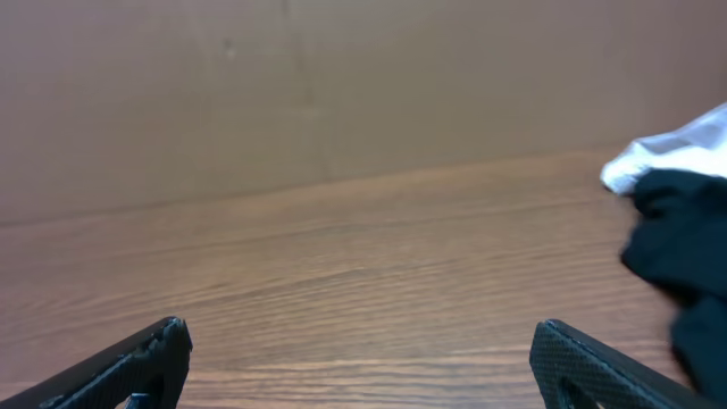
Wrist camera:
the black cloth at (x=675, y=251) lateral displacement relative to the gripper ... right: 27.0 centimetres
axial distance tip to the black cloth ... 19.9 centimetres
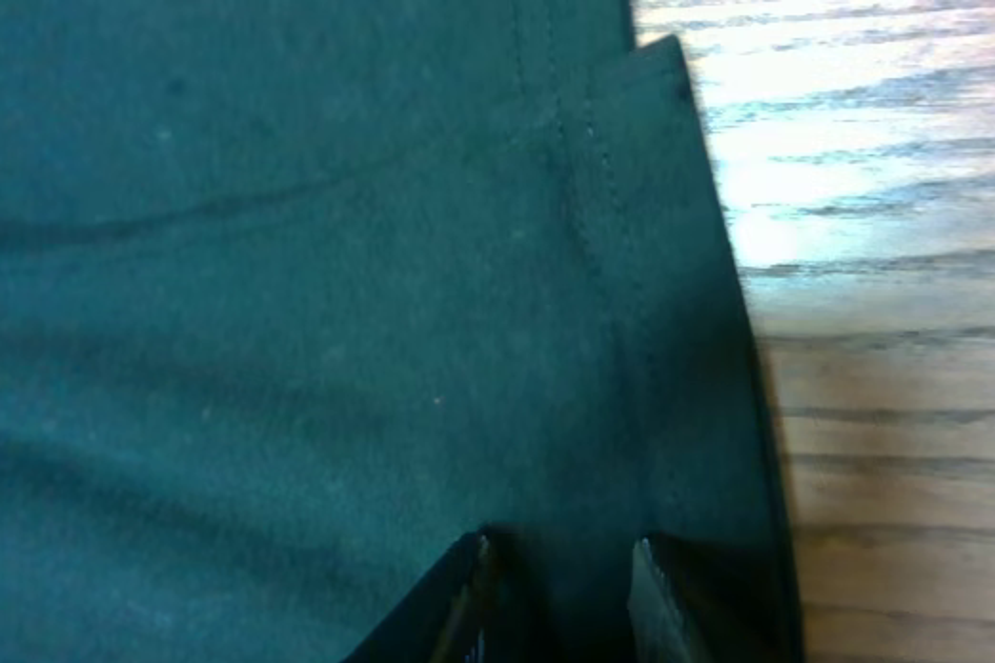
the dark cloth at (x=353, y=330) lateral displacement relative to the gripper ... left: 3.8 centimetres
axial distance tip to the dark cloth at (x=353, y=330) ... 3.1 centimetres
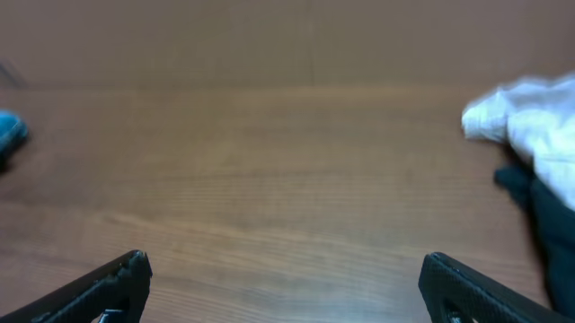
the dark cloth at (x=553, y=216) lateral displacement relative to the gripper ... right: 25.3 centimetres
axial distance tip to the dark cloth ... 15.6 centimetres
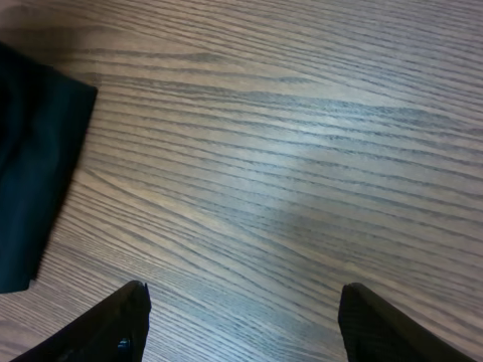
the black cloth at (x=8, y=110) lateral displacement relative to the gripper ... left: 18.8 centimetres
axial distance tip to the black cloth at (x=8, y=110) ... 18.3 centimetres
